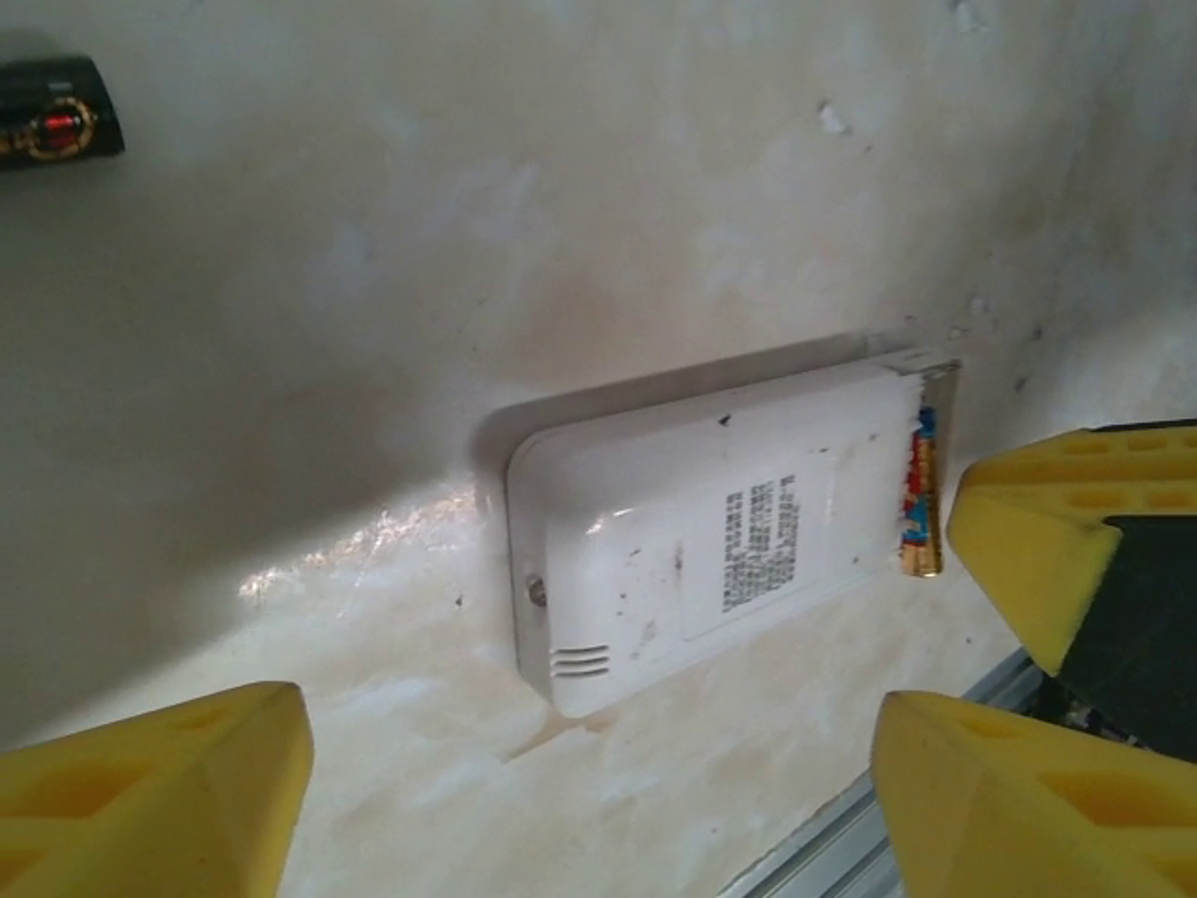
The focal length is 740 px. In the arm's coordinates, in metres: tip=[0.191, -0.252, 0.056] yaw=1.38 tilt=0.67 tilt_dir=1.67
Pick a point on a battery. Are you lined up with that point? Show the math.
Battery: pixel (57, 107)
Where the gripper would land if lowered vertically: (440, 597)
Gap right in the picture: about -0.043 m
Gap up in the picture: about 0.072 m
Picture right, in the arm's axes = (cos(yaw), sin(yaw)) = (cos(1.38), sin(1.38)) = (0.190, 0.982)
Picture up, in the arm's axes = (-sin(yaw), cos(yaw)) = (-0.982, 0.190)
Move = gap right * picture right + gap up * picture up = -0.043 * (0.190, 0.982) + 0.072 * (-0.982, 0.190) = (-0.079, -0.029) m
Goal = tip + move = (0.191, -0.252) + (-0.079, -0.029) = (0.112, -0.281) m
Distance to move = sqrt((-0.079)^2 + (-0.029)^2) = 0.084 m
Lined up (within 0.02 m)? 0.084 >= 0.02, so no
